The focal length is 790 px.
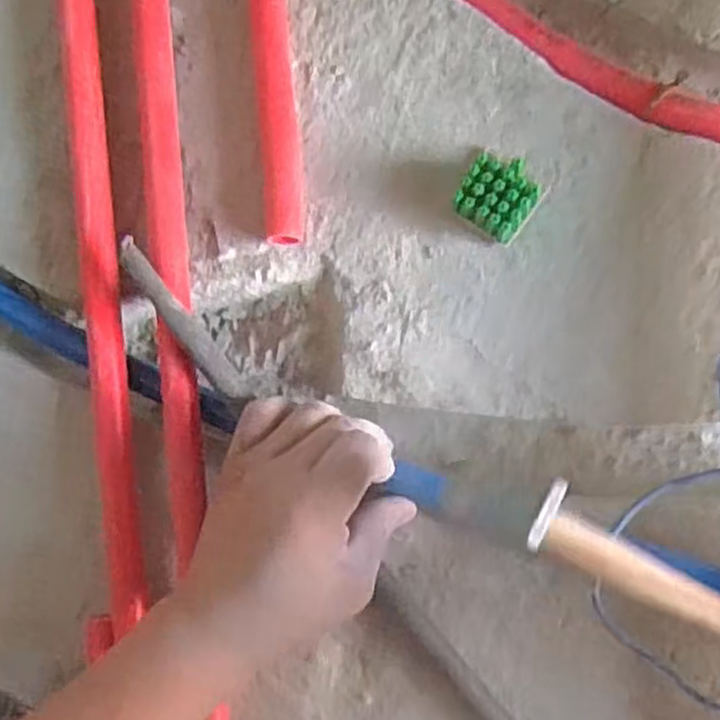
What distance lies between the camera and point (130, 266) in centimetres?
42.2

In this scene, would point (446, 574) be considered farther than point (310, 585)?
Yes

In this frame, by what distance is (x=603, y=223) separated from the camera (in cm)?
44.1

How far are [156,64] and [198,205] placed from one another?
0.080 m

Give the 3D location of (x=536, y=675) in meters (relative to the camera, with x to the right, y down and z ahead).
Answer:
(0.099, 0.177, 0.434)

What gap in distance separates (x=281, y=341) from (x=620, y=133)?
0.728 ft

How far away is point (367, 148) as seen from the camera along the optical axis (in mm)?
454

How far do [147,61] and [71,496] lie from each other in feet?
0.844

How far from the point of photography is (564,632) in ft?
1.429

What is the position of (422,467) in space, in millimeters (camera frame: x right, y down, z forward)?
(37, 65, 468)

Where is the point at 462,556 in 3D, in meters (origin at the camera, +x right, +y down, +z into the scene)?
(0.059, 0.113, 0.446)

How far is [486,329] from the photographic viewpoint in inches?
17.53

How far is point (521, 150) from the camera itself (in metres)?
0.443

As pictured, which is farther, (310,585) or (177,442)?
(177,442)

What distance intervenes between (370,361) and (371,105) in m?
0.145

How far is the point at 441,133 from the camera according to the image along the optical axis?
1.476 ft

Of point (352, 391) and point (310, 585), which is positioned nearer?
point (310, 585)

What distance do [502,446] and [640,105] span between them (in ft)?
0.672

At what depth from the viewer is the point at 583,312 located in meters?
0.443

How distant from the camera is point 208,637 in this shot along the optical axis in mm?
365
